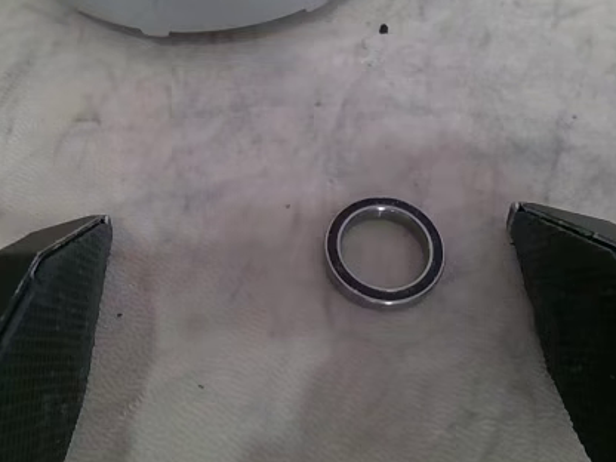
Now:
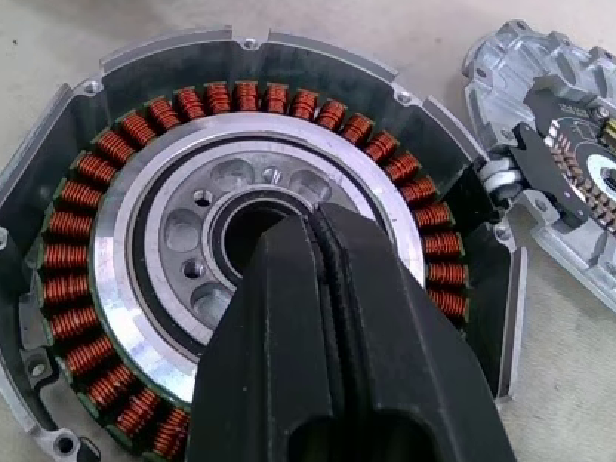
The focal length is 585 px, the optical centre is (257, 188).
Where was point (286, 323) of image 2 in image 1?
on the gripper
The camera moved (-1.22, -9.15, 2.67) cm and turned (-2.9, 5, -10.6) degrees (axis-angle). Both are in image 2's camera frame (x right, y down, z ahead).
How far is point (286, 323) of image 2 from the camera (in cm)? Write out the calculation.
Match in image 1: it moves with the camera, so can't triangulate
Depth ~ 6.5 cm
